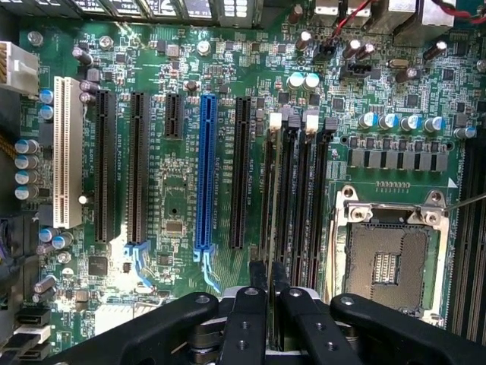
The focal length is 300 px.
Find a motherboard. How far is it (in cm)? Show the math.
Location: (175, 198)
Edges: (19, 186), (463, 164)
Apparent size = √((463 − 19)² + (186 − 164)²) = 445 px
Actual size ≈ 27.0 cm
Depth = focal length × actual size ÷ apparent size = 300 × 27.0 ÷ 445 = 18.2 cm
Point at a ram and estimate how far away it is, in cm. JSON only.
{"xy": [273, 199], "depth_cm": 16.9}
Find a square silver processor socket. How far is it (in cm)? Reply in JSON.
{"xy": [387, 262], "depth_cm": 18.8}
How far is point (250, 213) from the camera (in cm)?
18.5
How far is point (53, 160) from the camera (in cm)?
18.0
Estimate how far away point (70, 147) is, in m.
0.17
